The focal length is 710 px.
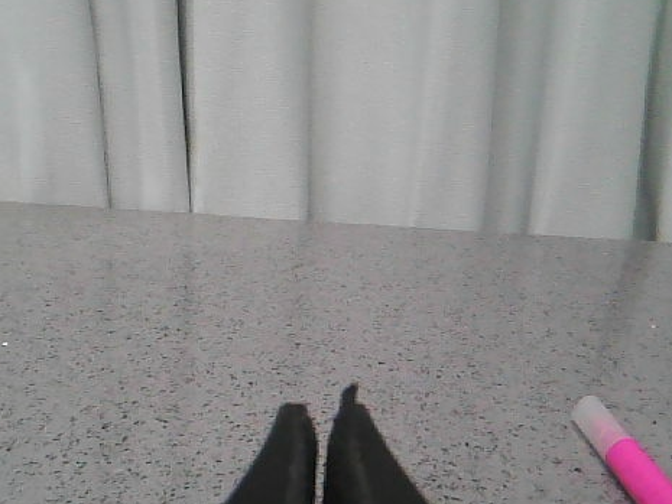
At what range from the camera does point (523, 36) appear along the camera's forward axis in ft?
1.996

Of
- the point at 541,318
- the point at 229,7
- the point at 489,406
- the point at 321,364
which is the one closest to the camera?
the point at 489,406

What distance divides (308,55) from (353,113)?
64mm

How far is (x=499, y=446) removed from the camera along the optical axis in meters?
0.316

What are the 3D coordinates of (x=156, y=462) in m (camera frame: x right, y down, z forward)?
(-0.073, 0.086, 0.292)

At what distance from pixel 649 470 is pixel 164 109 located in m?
0.462

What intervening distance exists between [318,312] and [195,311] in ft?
0.250

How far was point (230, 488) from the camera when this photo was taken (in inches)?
10.96

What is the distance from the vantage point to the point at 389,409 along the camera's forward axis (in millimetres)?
341

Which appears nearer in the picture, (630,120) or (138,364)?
(138,364)

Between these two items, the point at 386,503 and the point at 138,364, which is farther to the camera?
the point at 138,364

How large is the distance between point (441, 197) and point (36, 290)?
339 millimetres

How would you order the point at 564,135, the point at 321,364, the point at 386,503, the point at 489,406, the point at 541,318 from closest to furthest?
the point at 386,503 < the point at 489,406 < the point at 321,364 < the point at 541,318 < the point at 564,135

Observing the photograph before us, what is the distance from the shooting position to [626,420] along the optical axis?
0.343m

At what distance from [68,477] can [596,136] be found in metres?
0.505

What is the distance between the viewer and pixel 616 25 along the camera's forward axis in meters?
0.589

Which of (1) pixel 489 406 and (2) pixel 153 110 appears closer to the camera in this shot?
(1) pixel 489 406

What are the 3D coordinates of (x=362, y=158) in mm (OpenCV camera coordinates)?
(24, -85, 647)

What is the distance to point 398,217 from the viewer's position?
25.54 inches

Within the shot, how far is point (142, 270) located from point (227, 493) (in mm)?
257

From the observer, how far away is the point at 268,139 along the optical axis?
611mm

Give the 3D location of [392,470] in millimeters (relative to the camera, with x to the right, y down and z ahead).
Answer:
(7, 28, 92)

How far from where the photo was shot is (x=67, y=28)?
576mm
